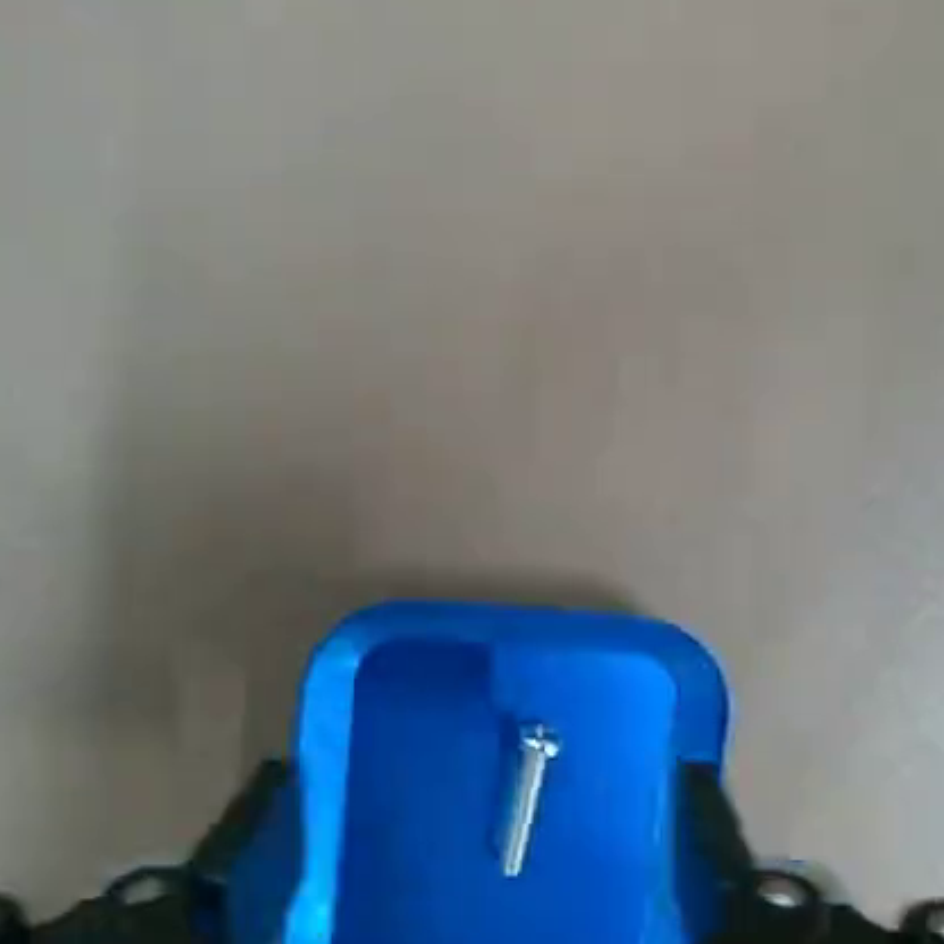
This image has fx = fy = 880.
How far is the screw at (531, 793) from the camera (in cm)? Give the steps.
Real span ≈ 3.2 cm
Opposite edges: (520, 872), (542, 724)
Span in the image = √((542 − 520)² + (872 − 724)²) = 150 px
Depth = focal length × real span ÷ span in the image = 880 × 3.2 ÷ 150 = 18.8 cm
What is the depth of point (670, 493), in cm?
18.6
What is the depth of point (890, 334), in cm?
18.7
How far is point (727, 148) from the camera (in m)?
0.177
